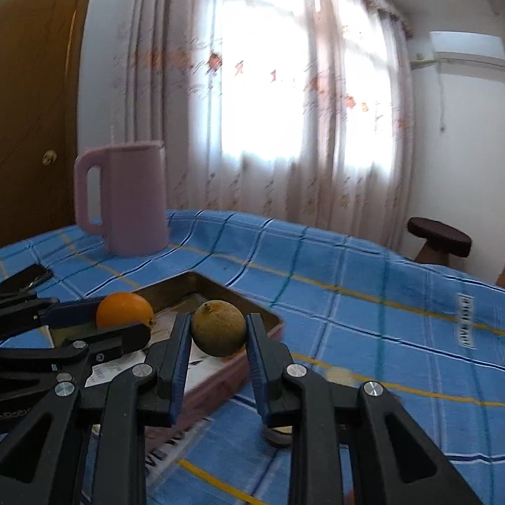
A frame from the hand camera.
[request] Teleop here, how wide is the brownish-green fruit at (219, 329) so I can set the jaws (mm)? No need to be exact. Digits only.
[reply] 24
[request] Tell me the distance between the camera and the brownish-green fruit at (219, 329). Use mm. No need to be exact. Digits only.
[reply] 106
